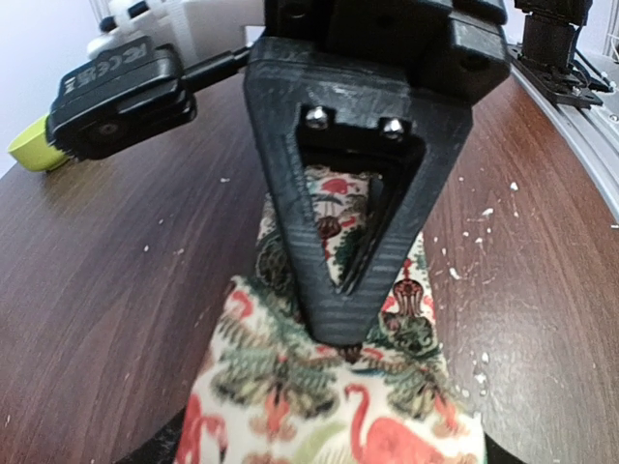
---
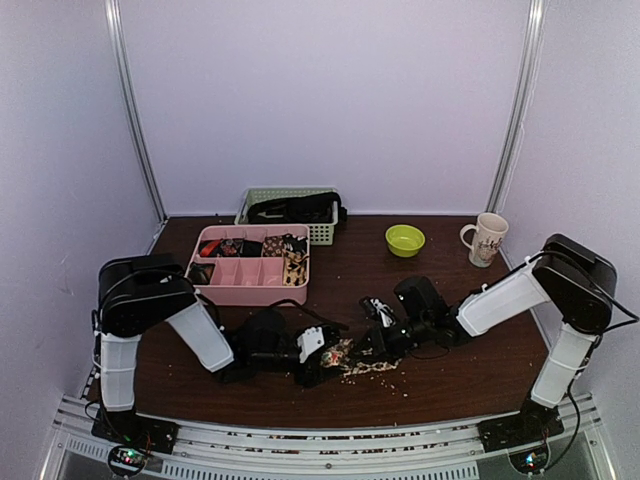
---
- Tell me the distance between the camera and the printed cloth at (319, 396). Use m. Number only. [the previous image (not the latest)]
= 0.061
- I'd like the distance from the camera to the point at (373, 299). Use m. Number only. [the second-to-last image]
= 0.084
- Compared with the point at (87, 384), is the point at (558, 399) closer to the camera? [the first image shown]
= yes
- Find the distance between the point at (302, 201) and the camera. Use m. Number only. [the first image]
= 0.082
